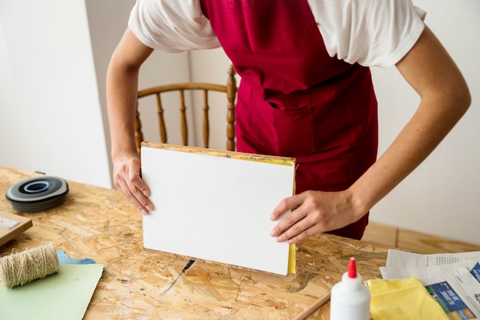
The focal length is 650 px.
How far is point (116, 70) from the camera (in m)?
1.562
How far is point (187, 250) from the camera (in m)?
1.391
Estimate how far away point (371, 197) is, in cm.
129.7
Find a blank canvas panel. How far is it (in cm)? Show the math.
Position in the image: (216, 206)
Opposite edges: (143, 176), (288, 245)
Span in pixels = √((288 − 143)² + (245 − 176)²) = 161 px
True span ≈ 33.1 cm
Distance from the camera = focal length × true span / span in pixels = 650 × 33.1 / 161 = 133.6 cm
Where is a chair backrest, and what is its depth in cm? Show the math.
Position in the image: (183, 108)
Opposite edges: (135, 117), (234, 103)
Span in pixels = √((234 − 135)² + (117 − 103)²) = 100 px
True span ≈ 30.7 cm
Distance from the camera = focal length × true span / span in pixels = 650 × 30.7 / 100 = 199.6 cm
